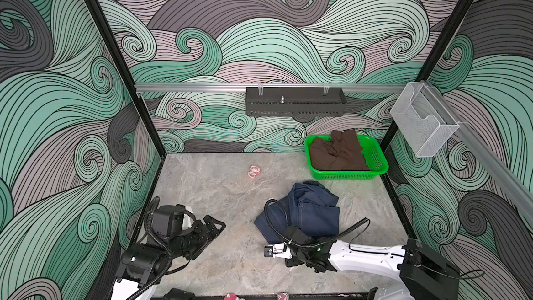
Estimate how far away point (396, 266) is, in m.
0.459
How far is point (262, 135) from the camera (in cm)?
121.1
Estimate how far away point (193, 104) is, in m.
1.073
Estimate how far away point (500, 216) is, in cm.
65.4
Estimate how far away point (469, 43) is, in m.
0.755
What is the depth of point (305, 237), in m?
0.664
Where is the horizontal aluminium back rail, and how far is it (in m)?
(350, 87), 0.992 m
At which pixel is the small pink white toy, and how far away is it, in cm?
(254, 170), 113.3 cm
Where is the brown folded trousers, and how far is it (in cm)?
(344, 151), 116.1 cm
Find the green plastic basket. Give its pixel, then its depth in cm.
(377, 162), 113.5 cm
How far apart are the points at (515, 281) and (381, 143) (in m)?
0.766
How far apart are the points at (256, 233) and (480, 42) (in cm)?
100.3
